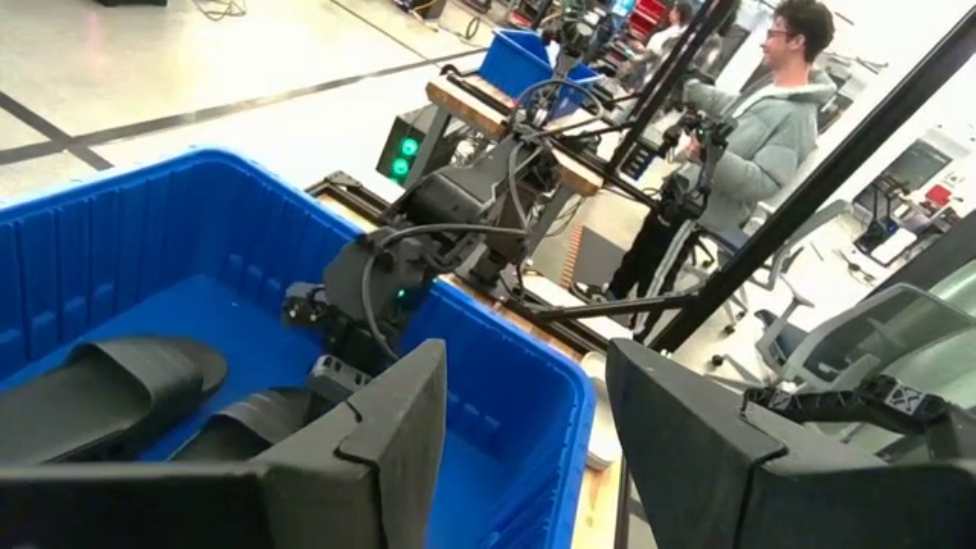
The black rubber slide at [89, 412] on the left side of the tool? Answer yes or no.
yes
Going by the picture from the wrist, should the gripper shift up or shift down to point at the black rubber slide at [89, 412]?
down
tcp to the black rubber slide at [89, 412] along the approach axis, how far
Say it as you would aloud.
twenty-four centimetres
